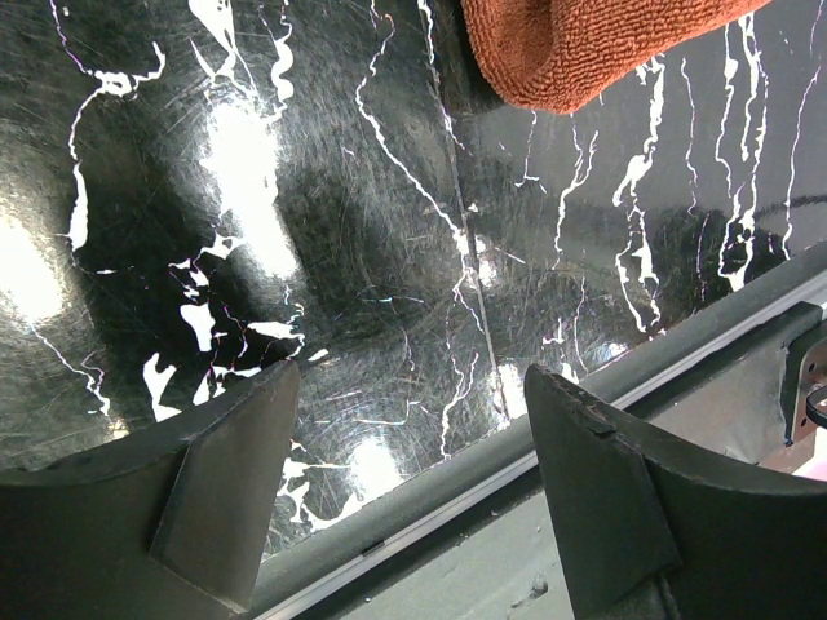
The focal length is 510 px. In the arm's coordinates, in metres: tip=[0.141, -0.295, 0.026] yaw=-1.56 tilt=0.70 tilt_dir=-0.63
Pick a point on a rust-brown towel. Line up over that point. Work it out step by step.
Rust-brown towel: at (547, 54)
Where the gripper would land: (382, 356)
Gap right in the image ≈ 0.037 m
Gap up in the image ≈ 0.090 m
Image right, in the arm's axes = (cos(yaw), sin(yaw)) = (cos(-1.56), sin(-1.56)) = (0.011, -1.000)
Image up, in the arm's axes = (-sin(yaw), cos(yaw)) = (1.000, 0.011)
Move = gap right × image right + gap up × image up = 0.037 × (0.011, -1.000) + 0.090 × (1.000, 0.011) = (0.090, -0.036) m
Goal = tip + move = (0.141, -0.295) + (0.090, -0.036) = (0.231, -0.331) m
Length of the move = √(0.090² + (-0.036)²) = 0.097 m
Lined up before moving (within 0.02 m)? 0.097 ≥ 0.02, so no
